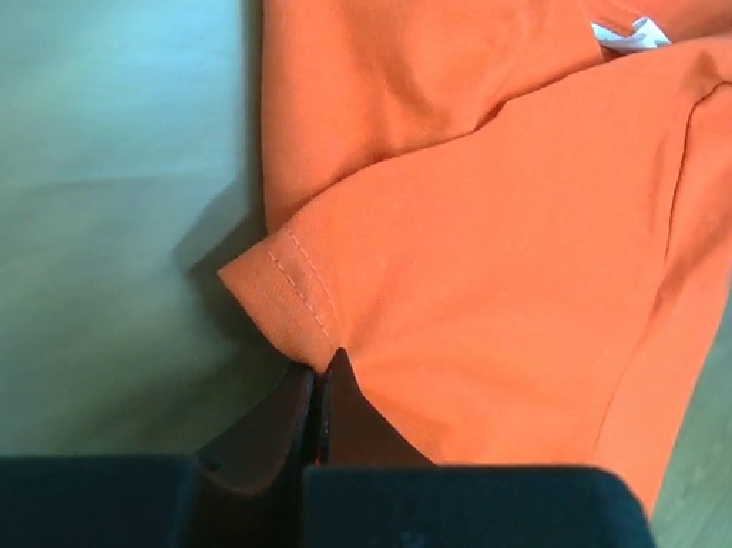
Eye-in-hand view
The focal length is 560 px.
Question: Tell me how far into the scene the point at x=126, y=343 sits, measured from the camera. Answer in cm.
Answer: approx. 12.2 centimetres

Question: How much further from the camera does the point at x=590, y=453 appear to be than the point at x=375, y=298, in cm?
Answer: approx. 7.8 centimetres

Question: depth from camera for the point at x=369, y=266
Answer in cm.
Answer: approx. 14.5 centimetres

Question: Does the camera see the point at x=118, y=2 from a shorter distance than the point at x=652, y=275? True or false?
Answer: true

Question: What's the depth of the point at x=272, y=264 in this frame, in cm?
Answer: approx. 12.7 centimetres

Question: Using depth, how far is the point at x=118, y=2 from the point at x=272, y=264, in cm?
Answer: approx. 6.1 centimetres

